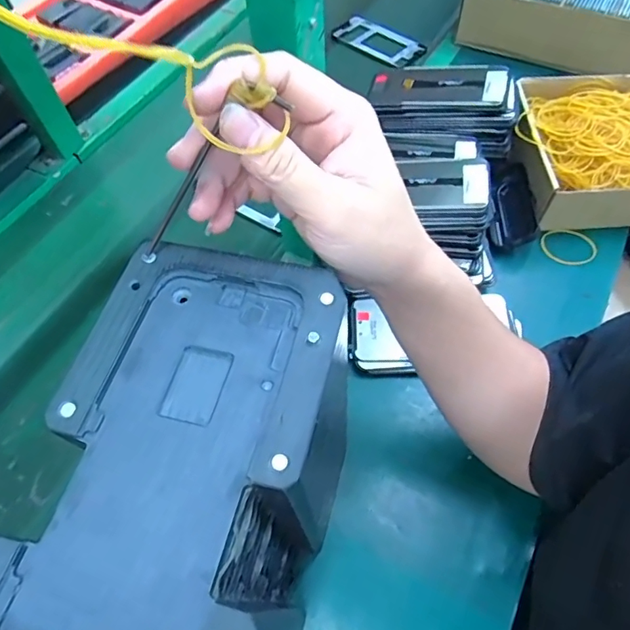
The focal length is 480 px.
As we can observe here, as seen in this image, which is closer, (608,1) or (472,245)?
(472,245)

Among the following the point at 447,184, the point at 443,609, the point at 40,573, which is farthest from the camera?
the point at 447,184

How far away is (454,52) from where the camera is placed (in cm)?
78.4

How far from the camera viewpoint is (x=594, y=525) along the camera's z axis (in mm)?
297

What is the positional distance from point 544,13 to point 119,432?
82.5cm

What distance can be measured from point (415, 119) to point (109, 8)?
562 millimetres

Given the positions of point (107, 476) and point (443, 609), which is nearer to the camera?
point (107, 476)

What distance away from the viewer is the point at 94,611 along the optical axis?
16.7 cm

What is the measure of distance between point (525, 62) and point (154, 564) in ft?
2.755

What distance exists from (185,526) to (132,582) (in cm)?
2.5

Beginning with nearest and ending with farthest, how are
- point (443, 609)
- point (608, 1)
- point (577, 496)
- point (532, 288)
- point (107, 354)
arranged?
point (107, 354) → point (577, 496) → point (443, 609) → point (532, 288) → point (608, 1)

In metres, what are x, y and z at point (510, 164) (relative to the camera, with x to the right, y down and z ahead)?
(0.236, -0.182, 0.574)

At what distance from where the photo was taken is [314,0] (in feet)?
1.083

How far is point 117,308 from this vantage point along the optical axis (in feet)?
0.747

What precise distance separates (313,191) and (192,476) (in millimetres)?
129

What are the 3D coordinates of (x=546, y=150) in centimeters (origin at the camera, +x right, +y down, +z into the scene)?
(26.0, -18.5, 53.6)

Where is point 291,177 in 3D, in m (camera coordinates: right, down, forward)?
(-0.010, -0.059, 0.204)

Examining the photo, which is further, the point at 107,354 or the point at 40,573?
the point at 107,354

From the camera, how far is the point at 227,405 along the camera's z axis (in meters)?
0.205

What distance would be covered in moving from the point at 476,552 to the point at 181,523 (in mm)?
314

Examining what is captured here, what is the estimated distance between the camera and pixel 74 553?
6.97 inches

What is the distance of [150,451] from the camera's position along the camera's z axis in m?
0.196

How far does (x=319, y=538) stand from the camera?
1.339 feet
